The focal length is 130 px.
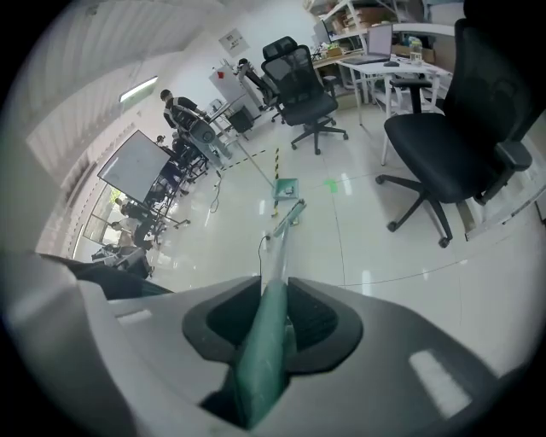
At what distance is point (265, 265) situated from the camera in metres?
1.027

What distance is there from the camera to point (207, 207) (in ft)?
6.474

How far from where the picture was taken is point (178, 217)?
2555 mm

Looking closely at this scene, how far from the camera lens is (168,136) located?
9.861 feet

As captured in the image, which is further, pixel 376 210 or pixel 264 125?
pixel 264 125

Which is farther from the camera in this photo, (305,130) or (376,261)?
(305,130)

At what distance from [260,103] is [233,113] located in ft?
2.872

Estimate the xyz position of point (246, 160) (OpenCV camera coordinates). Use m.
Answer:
(-0.473, -0.935, 2.039)

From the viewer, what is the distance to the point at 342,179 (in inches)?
40.53

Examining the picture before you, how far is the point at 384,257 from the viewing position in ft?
2.137

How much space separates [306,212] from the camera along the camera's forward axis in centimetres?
107.3

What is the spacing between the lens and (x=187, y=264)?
1614 mm

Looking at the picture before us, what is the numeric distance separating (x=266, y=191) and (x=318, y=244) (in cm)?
82.5

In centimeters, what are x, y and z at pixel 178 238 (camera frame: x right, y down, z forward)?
(-181.3, 43.5, 209.9)

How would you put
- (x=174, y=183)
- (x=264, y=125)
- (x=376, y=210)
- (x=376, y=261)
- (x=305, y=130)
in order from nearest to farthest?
1. (x=376, y=261)
2. (x=376, y=210)
3. (x=305, y=130)
4. (x=264, y=125)
5. (x=174, y=183)

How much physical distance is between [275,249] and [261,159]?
136.6cm

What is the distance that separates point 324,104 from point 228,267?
5.920 feet

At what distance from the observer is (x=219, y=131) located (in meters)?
3.694

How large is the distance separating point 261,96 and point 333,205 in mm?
3648

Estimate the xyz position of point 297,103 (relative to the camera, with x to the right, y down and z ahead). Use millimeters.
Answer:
(258, -1255, 1163)

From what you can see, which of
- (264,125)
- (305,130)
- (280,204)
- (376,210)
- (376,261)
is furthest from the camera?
(264,125)

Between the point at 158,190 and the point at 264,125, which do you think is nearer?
the point at 264,125

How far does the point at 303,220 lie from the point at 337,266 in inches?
17.58
